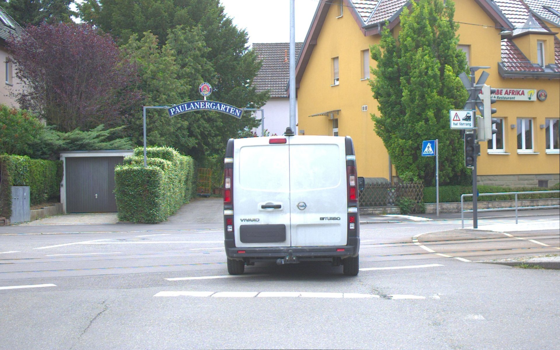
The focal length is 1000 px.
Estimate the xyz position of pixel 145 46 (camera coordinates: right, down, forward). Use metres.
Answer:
(-6.22, -5.81, 46.91)

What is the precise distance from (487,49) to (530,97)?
3.01 meters

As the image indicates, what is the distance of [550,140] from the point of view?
147 ft

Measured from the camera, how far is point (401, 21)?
41.2m

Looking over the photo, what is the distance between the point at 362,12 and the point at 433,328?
117 feet

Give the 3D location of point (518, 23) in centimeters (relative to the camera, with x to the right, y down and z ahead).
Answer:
(1050, -644, 4363)

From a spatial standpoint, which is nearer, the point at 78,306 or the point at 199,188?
the point at 78,306

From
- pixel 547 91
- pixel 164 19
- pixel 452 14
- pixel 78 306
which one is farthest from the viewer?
pixel 164 19

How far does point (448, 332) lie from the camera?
928 centimetres

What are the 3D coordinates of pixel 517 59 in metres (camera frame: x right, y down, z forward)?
(10.61, -4.95, 44.25)

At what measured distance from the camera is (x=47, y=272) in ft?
49.8

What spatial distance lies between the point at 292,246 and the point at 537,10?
1525 inches

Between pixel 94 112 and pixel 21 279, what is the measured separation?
2731cm

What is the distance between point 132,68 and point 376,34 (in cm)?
1065

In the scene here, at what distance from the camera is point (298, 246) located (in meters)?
13.0

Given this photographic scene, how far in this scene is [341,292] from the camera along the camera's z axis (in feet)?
40.6

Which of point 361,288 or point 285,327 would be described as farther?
point 361,288

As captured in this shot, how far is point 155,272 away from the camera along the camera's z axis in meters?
14.9

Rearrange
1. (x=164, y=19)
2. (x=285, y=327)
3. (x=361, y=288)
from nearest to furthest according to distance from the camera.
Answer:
(x=285, y=327), (x=361, y=288), (x=164, y=19)

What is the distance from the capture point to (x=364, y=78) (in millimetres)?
44753

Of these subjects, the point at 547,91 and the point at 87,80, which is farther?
the point at 547,91

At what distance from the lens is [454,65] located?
135ft

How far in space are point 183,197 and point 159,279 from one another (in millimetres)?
25435
